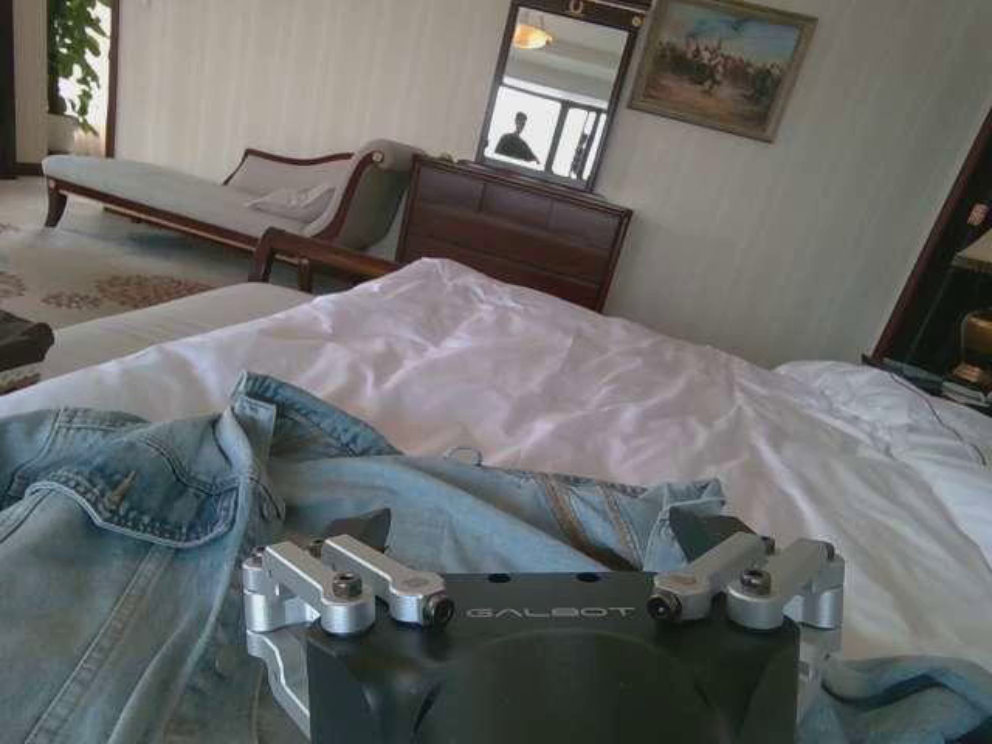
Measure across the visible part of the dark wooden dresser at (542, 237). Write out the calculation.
True size ≈ 112.6 cm
Edges: (407, 205), (618, 256)
Size in the image = sqrt((618 - 407)^2 + (256 - 205)^2) = 217 px
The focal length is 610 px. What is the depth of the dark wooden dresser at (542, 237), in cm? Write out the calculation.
Depth = focal length * true size / size in the image = 610 * 112.6 / 217 = 316.5 cm
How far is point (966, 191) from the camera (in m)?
3.032
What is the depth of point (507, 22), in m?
3.260
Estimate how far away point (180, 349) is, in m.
0.706
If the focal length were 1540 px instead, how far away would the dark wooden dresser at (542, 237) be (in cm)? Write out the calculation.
Depth = focal length * true size / size in the image = 1540 * 112.6 / 217 = 799.1 cm
